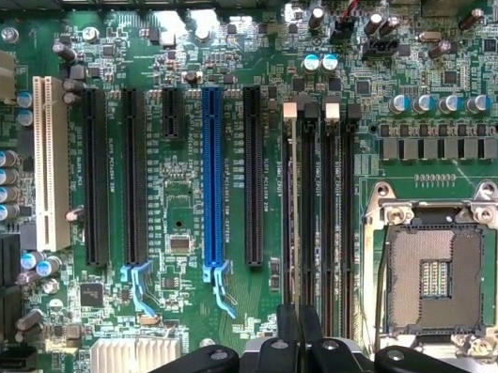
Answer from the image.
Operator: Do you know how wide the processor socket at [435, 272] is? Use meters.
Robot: approx. 0.05 m
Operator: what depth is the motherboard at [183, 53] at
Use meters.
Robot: approx. 0.19 m
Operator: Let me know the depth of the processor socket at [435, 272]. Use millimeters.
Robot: approx. 194 mm
